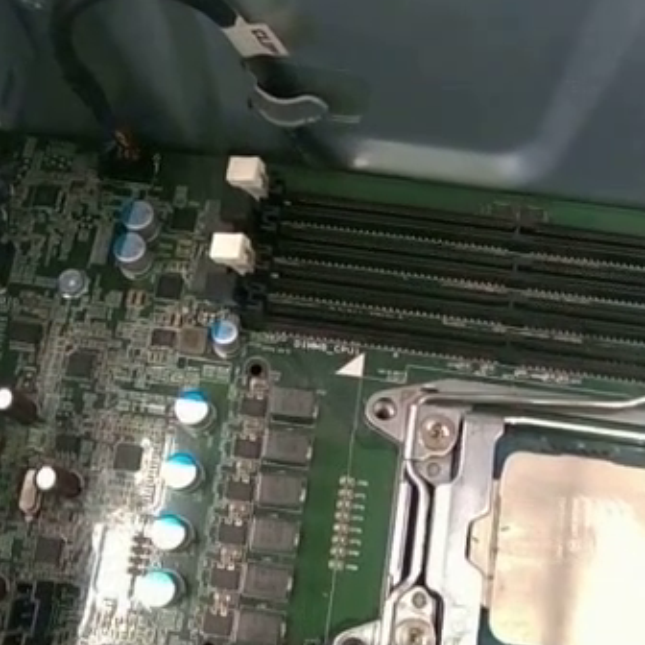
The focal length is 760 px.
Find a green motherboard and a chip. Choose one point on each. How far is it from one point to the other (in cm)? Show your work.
Green motherboard: pixel (102, 356), depth ≈ 19.0 cm
Chip: pixel (283, 490), depth ≈ 17.5 cm
Offset in the image plane ≈ 5.6 cm
Depth offset = 19.0 − 17.5 = 1.5 cm
Total distance = √(offset in the image plane² + depth offset²) = √(5.6² + 1.5²) = 5.8 cm
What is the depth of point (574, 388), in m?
0.18
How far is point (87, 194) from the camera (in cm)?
20.1
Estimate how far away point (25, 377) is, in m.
0.19
